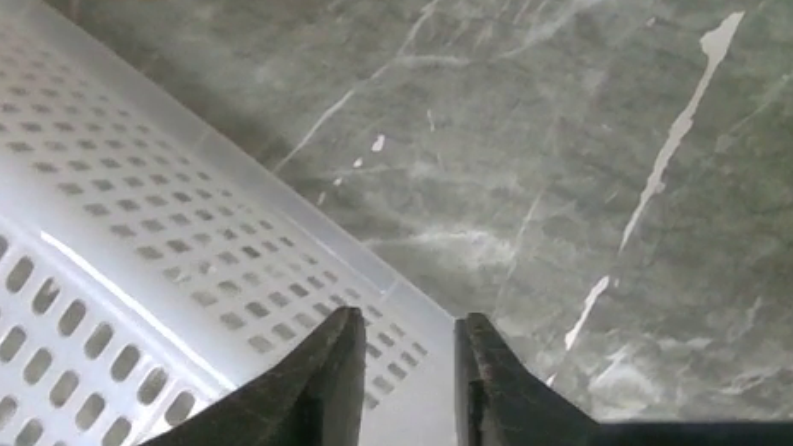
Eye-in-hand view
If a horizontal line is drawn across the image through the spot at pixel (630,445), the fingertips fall above it.
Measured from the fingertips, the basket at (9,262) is 11.8 centimetres away.
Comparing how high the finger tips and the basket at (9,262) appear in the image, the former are lower.
